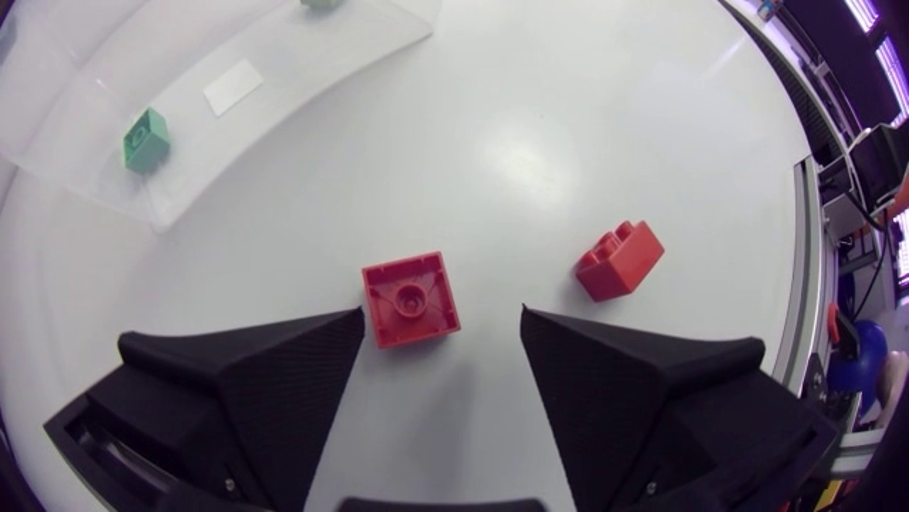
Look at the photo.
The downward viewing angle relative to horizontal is 75°.
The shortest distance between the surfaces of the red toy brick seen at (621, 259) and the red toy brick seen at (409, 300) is 61 mm.
